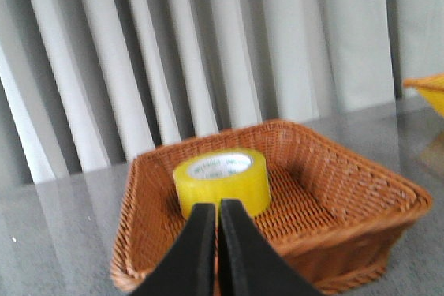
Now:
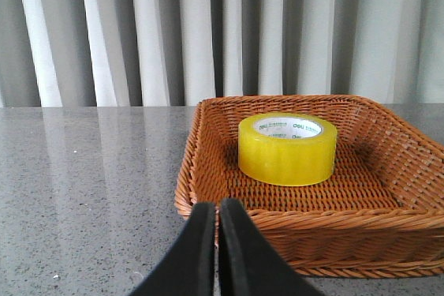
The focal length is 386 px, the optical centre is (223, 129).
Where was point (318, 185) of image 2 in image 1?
[259, 216]
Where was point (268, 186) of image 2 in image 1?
hidden
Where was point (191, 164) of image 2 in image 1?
[126, 228]
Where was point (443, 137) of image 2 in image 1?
[367, 140]
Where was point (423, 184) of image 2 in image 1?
[347, 193]
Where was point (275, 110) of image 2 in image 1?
[209, 150]
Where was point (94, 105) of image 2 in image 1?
[30, 183]
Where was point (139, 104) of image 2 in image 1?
[79, 170]
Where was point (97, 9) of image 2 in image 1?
[14, 87]
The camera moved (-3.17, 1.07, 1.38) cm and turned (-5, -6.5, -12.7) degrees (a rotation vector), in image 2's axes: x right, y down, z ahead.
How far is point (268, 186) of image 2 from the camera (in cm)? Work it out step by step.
Same point in image 1: hidden, so can't triangulate
Depth ≈ 41.9 cm
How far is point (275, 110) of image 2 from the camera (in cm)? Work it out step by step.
Same point in image 1: (209, 150)
Lens distortion: small
With the camera's turn undone = (209, 150) rotated by (5, 6.5, 12.7) degrees = (252, 118)
Parallax in x = 252 - 275 = -23 px
Pixels from centre = 252 - 223 = 29 px
Depth = (focal length * move right - pixels from centre * move ahead) / parallax = (386 * (-3.17) - 29 * 1.38) / (-23) = (-1223.62 - 40.02) / (-23) = -1263.64 / (-23) = 54.9 cm
